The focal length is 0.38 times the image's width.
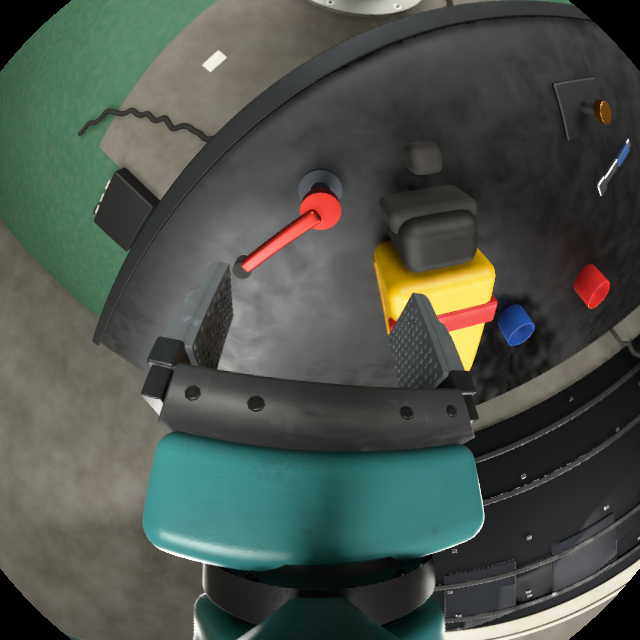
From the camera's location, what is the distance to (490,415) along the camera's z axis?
105.7cm

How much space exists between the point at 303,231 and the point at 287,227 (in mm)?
15

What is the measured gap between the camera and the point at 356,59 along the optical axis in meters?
0.139

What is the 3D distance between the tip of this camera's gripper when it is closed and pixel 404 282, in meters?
0.137

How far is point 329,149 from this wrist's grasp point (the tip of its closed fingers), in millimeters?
200

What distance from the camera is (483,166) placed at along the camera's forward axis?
0.216m

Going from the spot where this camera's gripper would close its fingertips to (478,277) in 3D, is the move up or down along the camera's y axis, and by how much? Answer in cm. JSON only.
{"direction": "up", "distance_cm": 3.5}

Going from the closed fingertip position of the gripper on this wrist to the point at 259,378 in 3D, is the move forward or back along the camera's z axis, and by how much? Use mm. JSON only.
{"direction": "back", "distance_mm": 66}

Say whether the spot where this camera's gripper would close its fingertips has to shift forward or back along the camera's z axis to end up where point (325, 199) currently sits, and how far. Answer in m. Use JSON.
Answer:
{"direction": "forward", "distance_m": 0.060}

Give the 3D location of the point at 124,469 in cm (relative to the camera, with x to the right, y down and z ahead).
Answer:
(-149.2, 114.1, 118.5)

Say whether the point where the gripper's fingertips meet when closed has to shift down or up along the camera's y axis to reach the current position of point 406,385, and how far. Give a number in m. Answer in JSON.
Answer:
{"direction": "down", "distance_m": 0.042}

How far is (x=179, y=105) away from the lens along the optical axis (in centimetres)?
60.6

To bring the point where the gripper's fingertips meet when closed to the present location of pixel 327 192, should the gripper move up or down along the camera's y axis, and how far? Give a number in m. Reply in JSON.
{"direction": "up", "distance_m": 0.101}

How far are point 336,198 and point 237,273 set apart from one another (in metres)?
0.124

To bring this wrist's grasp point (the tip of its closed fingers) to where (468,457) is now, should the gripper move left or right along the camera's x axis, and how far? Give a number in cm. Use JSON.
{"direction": "right", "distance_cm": 4.6}

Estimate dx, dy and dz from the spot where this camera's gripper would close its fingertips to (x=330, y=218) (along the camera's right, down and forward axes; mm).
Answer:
(10, -81, 73)

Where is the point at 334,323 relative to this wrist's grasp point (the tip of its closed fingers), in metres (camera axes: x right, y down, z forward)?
(0.026, 0.015, 0.289)

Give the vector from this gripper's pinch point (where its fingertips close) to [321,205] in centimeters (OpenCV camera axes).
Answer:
(0.2, -9.0, 6.4)

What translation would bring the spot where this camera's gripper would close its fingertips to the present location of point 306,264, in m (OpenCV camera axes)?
(-0.018, -0.069, 0.203)
